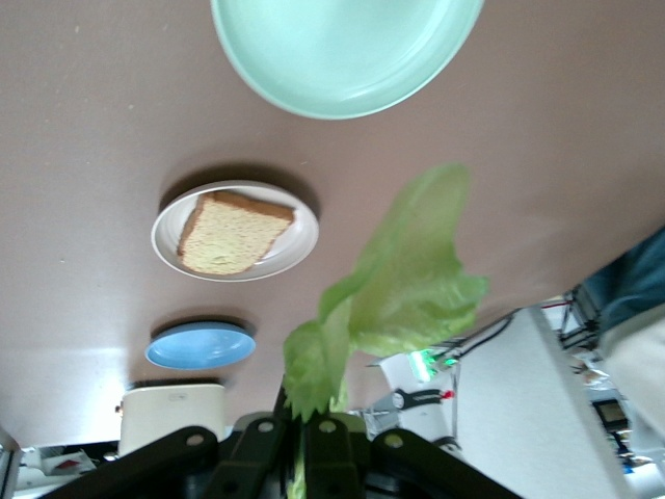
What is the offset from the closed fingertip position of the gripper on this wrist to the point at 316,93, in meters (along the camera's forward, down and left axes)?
(0.196, -0.201, 0.006)

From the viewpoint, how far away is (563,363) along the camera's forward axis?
922 mm

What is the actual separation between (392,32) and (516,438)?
99.2 cm

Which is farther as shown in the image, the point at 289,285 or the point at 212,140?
the point at 289,285

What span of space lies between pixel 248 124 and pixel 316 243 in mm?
233

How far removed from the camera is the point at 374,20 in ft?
1.06

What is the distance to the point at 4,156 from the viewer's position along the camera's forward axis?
37.1 centimetres

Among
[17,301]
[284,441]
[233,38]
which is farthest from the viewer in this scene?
[17,301]

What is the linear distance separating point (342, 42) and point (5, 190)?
1.201ft

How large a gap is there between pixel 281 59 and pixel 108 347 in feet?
2.18

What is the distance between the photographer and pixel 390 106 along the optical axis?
0.37 metres

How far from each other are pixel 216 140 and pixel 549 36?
0.33m

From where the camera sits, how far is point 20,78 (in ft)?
1.03

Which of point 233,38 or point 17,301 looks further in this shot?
point 17,301

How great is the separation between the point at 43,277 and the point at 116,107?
317 millimetres

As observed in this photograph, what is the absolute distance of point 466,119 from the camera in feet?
1.43

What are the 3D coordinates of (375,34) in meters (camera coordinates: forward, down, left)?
(0.332, -0.180, -0.034)

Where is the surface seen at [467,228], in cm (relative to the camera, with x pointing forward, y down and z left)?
(62.2, -3.6, -20.4)

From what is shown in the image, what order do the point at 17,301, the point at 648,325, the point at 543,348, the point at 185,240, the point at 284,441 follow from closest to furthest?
the point at 284,441 → the point at 185,240 → the point at 17,301 → the point at 648,325 → the point at 543,348

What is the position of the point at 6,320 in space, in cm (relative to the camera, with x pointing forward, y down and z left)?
(61.2, 10.7, 50.5)

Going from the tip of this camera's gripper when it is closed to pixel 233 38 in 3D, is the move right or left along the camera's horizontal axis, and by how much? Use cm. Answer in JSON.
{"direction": "left", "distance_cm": 6.6}

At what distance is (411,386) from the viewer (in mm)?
1048

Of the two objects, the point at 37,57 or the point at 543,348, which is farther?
the point at 543,348

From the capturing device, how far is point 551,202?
0.60 m

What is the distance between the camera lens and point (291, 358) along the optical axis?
149 mm

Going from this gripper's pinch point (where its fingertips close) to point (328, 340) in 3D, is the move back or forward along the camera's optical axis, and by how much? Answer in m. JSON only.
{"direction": "back", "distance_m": 0.020}

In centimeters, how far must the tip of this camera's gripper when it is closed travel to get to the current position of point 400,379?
96.1
